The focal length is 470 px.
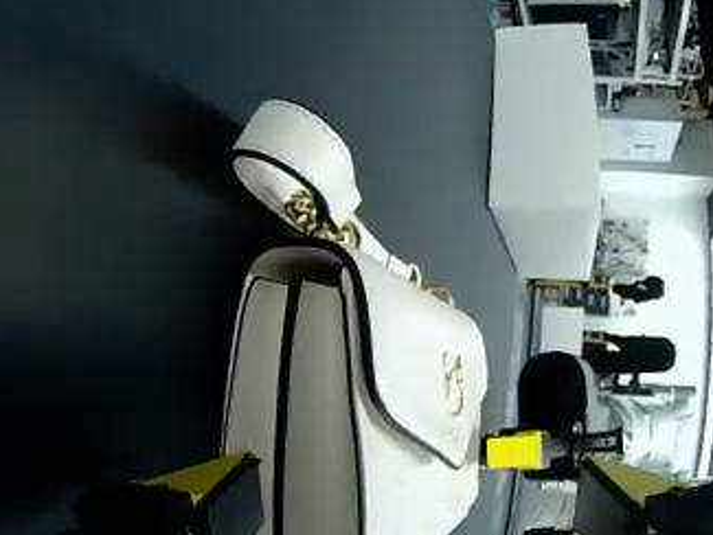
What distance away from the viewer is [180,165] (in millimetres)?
147

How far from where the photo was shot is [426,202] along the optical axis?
373 mm

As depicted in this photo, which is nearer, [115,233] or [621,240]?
[115,233]

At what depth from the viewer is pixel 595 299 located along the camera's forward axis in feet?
16.835

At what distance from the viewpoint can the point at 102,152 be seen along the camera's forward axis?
0.118 meters

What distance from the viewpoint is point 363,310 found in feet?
0.490

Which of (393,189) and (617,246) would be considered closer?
(393,189)

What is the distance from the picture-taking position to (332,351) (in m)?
0.156

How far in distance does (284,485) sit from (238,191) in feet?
0.355

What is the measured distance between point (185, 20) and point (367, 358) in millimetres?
133

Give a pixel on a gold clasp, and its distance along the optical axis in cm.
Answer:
(455, 376), 22.9 cm

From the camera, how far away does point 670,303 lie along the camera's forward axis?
15.758 feet

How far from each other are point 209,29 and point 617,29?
13.680 ft

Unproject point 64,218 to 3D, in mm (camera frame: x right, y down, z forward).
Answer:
(-80, -15, 108)

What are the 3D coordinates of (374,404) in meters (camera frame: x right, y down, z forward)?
(0.005, 0.046, 0.150)

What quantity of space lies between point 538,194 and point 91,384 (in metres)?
0.554

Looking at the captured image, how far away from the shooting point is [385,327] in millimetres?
159

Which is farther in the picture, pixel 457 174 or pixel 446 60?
pixel 457 174

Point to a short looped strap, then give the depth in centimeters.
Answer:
[290, 154], 14.3 centimeters
